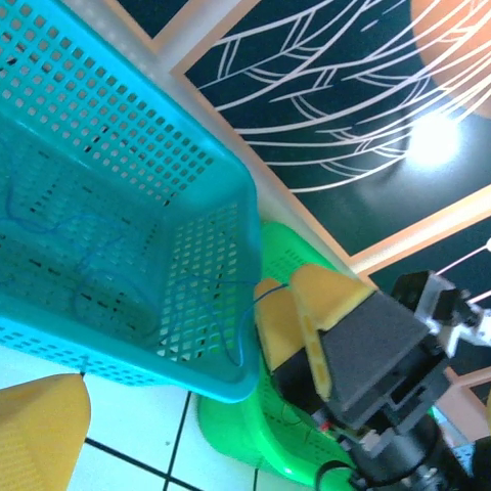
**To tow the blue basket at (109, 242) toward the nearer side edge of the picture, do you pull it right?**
no

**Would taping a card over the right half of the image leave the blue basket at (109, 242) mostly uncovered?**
yes

